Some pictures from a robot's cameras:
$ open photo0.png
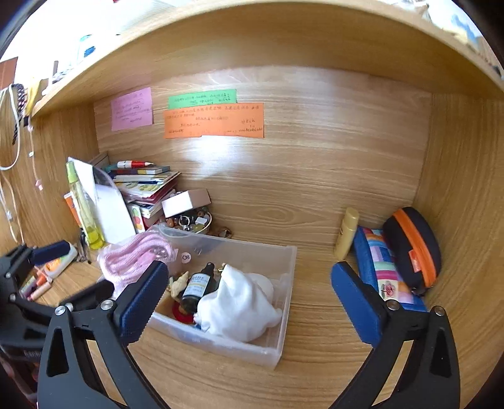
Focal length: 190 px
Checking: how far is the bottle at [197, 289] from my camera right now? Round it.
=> ~0.23 m
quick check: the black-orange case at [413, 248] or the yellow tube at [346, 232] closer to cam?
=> the black-orange case
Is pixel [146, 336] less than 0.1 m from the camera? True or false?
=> false
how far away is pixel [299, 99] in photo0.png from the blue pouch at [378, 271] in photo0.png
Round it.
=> ~0.30 m
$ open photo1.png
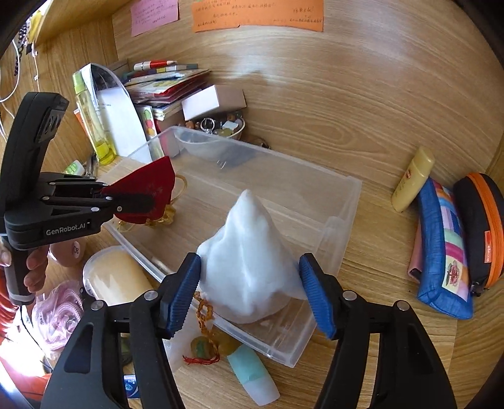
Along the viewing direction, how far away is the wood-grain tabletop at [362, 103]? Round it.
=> ~0.20 m
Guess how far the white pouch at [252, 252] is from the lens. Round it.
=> ~0.10 m
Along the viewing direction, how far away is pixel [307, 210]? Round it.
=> ~0.22 m
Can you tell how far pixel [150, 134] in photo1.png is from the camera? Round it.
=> ~0.27 m
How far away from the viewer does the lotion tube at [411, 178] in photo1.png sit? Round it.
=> ~0.19 m
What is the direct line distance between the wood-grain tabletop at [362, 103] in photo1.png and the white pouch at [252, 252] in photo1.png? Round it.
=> ~0.24 m
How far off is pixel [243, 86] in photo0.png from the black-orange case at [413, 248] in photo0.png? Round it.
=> ~0.37 m
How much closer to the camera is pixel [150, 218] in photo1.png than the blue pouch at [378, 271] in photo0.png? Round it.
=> 0.05 m
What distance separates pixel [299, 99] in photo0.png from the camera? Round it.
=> ~0.28 m
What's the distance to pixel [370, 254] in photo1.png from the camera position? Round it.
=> ~0.19 m
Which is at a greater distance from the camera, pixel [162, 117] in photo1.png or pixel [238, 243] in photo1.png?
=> pixel [162, 117] in photo1.png
